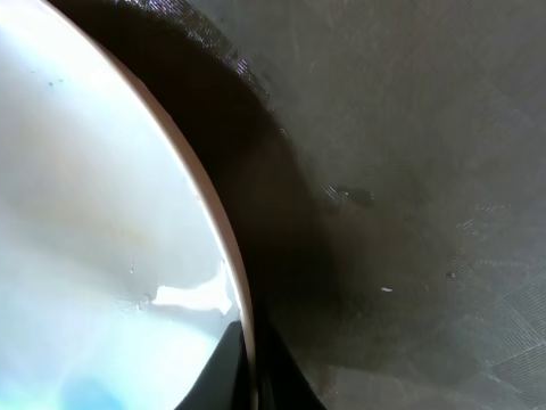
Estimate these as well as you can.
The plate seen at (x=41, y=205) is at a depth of 109 mm.
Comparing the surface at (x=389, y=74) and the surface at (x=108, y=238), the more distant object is the surface at (x=108, y=238).
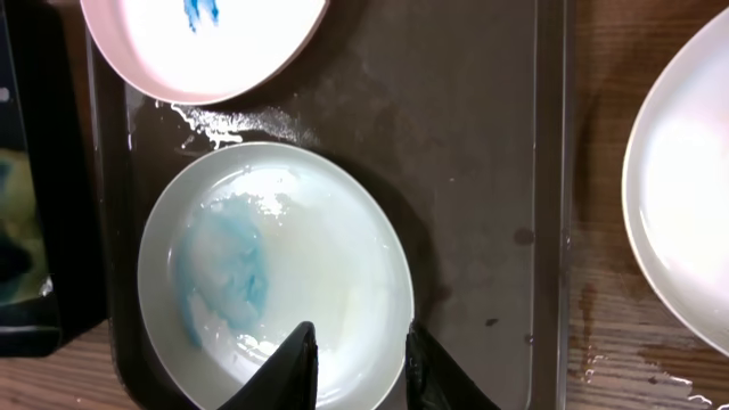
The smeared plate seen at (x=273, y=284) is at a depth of 242 mm.
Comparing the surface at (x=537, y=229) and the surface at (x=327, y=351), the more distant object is the surface at (x=327, y=351).
